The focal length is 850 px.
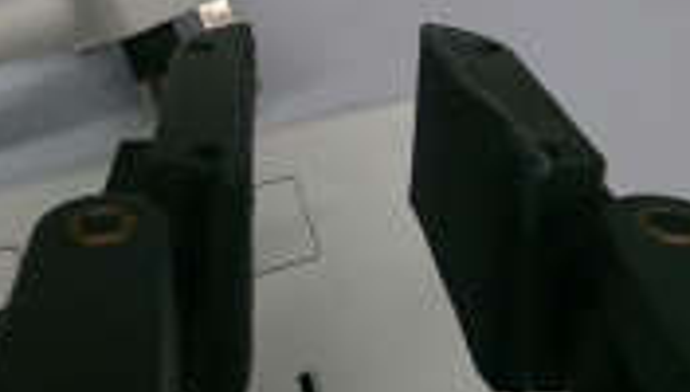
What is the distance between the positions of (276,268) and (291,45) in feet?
0.190

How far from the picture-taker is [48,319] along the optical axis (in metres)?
0.064

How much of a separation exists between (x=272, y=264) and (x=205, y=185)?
5.4 cm

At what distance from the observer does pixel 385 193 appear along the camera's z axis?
14.1 cm

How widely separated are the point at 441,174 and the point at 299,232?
3.8cm

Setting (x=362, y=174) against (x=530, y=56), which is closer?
(x=362, y=174)

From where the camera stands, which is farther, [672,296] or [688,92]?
[688,92]

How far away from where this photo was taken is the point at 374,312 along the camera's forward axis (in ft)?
0.442

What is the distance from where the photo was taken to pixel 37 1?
13.4 cm

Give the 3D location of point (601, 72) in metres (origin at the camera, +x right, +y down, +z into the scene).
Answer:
(0.057, -0.028, 0.192)

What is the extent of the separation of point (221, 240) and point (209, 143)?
0.010m

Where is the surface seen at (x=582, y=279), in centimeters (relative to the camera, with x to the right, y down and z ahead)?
(2.2, 0.8, 8.2)

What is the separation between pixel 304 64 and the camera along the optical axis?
0.564 ft

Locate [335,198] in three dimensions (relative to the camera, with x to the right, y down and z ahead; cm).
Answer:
(-0.2, 0.0, 13.9)

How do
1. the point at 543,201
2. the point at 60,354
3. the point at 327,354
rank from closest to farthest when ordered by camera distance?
the point at 60,354 < the point at 543,201 < the point at 327,354

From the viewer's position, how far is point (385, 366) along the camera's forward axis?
0.133 metres

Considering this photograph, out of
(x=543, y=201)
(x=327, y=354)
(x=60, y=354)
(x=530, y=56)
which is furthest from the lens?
(x=530, y=56)

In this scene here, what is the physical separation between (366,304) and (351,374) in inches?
0.43

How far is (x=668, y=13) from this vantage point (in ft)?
0.663

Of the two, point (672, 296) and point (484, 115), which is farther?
point (484, 115)

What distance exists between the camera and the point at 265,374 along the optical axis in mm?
128

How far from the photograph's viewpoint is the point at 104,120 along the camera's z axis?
6.19 inches

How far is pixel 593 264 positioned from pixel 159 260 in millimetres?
38
